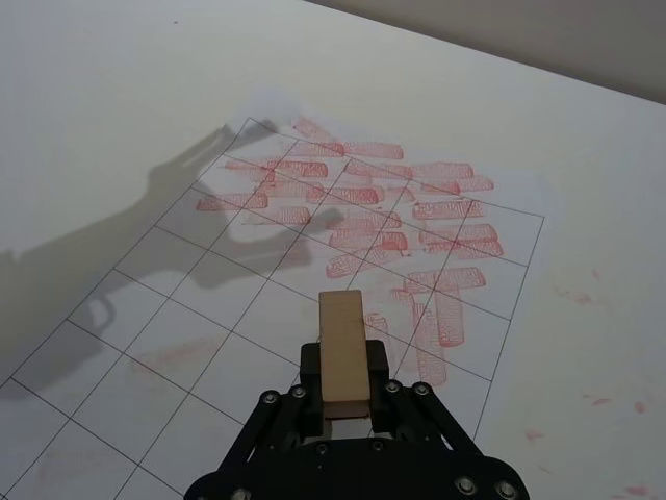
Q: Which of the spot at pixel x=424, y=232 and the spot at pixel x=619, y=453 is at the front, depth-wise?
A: spot at pixel x=619, y=453
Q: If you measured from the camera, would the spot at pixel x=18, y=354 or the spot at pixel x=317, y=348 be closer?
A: spot at pixel x=317, y=348
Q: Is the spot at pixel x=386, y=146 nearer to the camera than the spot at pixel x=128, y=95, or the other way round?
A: spot at pixel x=386, y=146
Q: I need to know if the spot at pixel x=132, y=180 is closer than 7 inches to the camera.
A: No.
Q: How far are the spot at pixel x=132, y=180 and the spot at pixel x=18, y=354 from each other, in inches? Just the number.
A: 4.7
